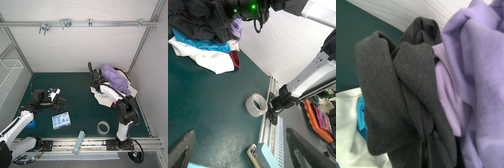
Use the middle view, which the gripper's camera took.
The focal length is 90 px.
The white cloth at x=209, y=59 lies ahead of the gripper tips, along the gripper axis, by 34.5 cm.
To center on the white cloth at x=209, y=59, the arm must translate left.
